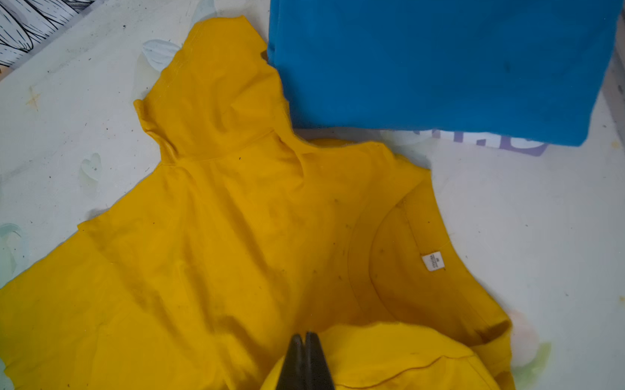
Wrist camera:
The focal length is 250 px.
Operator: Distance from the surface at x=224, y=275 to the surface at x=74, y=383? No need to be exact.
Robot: 0.29 m
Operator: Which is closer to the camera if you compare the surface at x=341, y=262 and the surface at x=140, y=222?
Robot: the surface at x=341, y=262
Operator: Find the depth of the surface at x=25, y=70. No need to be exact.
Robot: 0.34 m
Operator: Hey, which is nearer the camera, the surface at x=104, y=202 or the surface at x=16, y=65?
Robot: the surface at x=104, y=202
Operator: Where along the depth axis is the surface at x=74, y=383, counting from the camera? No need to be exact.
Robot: 0.33 m
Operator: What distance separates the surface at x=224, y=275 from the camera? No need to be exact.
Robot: 0.28 m
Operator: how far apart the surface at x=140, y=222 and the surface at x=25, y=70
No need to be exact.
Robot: 0.27 m
